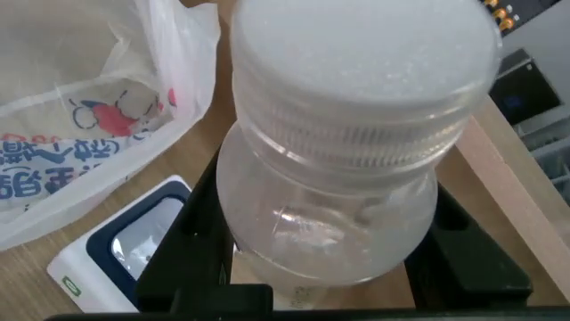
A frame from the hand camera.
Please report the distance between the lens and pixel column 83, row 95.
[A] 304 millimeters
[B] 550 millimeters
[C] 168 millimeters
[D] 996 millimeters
A
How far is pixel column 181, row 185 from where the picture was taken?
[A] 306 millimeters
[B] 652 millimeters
A
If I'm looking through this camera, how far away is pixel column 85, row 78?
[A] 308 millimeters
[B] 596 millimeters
A
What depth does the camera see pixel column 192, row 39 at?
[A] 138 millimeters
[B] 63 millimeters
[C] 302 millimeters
C
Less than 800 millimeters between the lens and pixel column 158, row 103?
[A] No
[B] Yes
B
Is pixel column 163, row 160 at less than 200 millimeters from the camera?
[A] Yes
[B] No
B
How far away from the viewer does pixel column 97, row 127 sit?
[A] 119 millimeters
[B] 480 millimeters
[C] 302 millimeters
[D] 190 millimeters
C
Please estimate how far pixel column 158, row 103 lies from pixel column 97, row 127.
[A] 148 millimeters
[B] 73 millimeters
B
